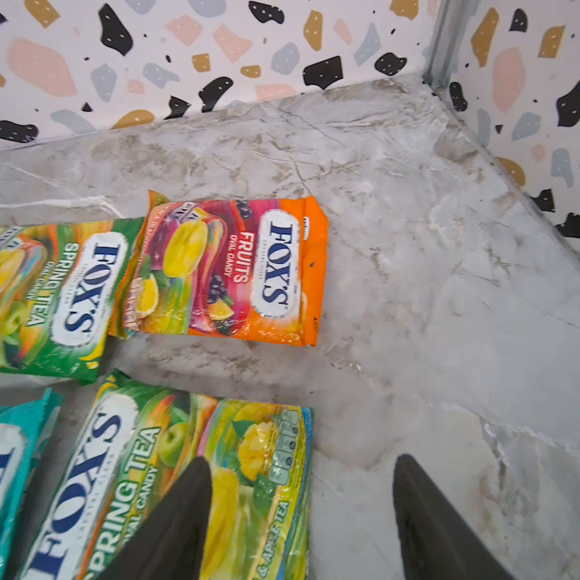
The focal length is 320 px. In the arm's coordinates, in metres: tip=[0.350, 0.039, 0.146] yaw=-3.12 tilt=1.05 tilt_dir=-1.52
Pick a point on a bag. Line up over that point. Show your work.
Bag: pixel (230, 268)
Where the gripper would land: (309, 495)
Gap right in the picture: about -0.060 m
Gap up in the picture: about 0.142 m
Picture right, in the arm's axes = (cos(yaw), sin(yaw)) = (cos(-3.12), sin(-3.12)) = (-1.000, -0.022)
Picture up, in the arm's axes = (-sin(yaw), cos(yaw)) = (0.022, -1.000)
Move = gap right * picture right + gap up * picture up = -0.060 * (-1.000, -0.022) + 0.142 * (0.022, -1.000) = (0.063, -0.141) m
New position = tip + move = (0.350, 0.039) + (0.063, -0.141) = (0.413, -0.102) m
Length of the move = sqrt(0.063^2 + (-0.141)^2) = 0.154 m
Lined up already (within 0.02 m)? 0.154 >= 0.02, so no
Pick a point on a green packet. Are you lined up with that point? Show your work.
Green packet: pixel (18, 312)
Where the gripper would land: (309, 495)
Gap right in the picture: about -0.211 m
Gap up in the picture: about 0.107 m
Picture right, in the arm's axes = (cos(yaw), sin(yaw)) = (cos(-3.12), sin(-3.12)) = (-1.000, -0.022)
Picture up, in the arm's axes = (-sin(yaw), cos(yaw)) = (0.022, -1.000)
Move = gap right * picture right + gap up * picture up = -0.211 * (-1.000, -0.022) + 0.107 * (0.022, -1.000) = (0.213, -0.102) m
New position = tip + move = (0.350, 0.039) + (0.213, -0.102) = (0.563, -0.063) m
Length of the move = sqrt(0.213^2 + (-0.102)^2) = 0.236 m
Lined up (within 0.02 m)? 0.236 >= 0.02, so no
